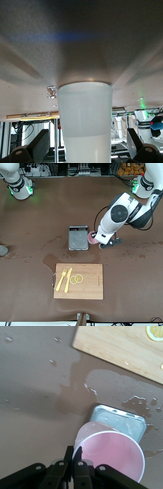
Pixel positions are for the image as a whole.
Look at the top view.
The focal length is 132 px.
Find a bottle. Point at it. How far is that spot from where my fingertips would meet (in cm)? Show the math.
Where the fingertips would meet: at (88, 129), depth ≈ 16.4 cm
Bottle: at (85, 119), depth ≈ 13.6 cm
Forward = object depth − fingertip depth = 13.6 − 16.4 = -2.8 cm
Right of the fingertips ≈ -0.1 cm
Down from the fingertips ≈ -2.1 cm
Straight-line distance = √(forward² + right² + down²) = √((-2.8)² + (-0.1)² + (-2.1)²) = 3.5 cm
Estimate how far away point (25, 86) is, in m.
0.14
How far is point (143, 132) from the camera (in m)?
1.21
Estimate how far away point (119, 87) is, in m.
0.19
